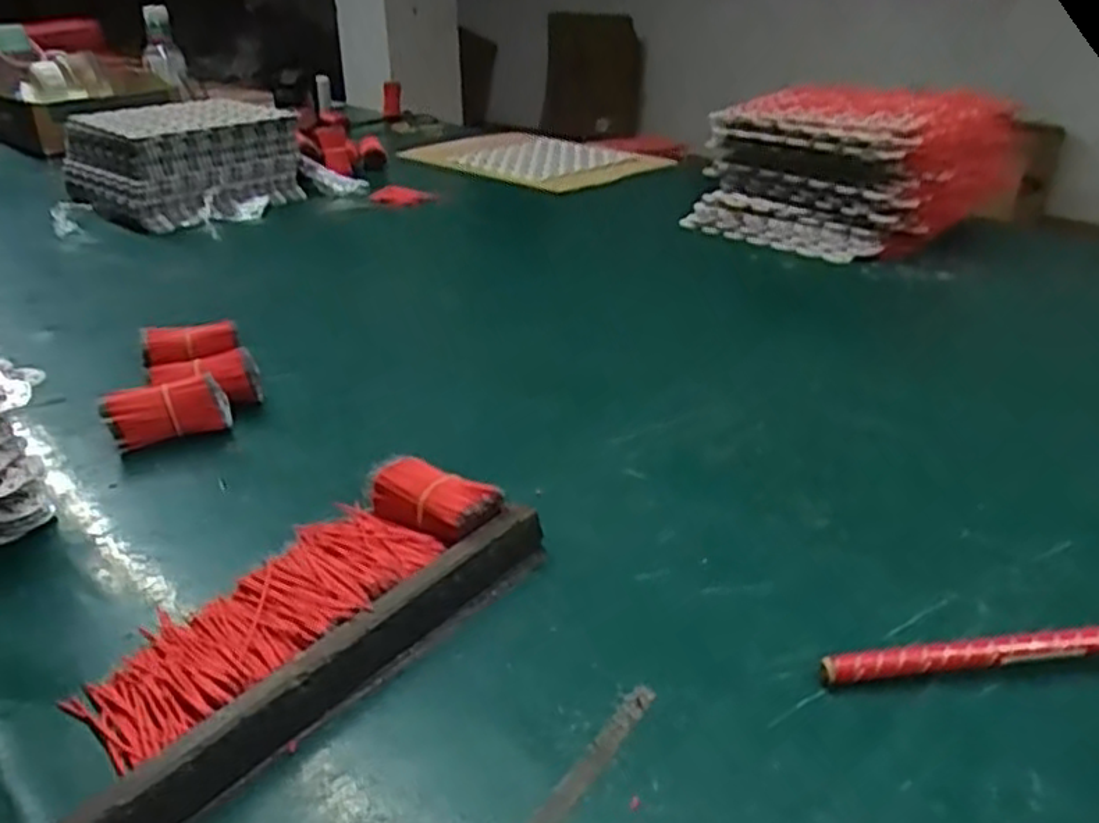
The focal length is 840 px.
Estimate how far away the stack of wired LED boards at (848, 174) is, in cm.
93.9
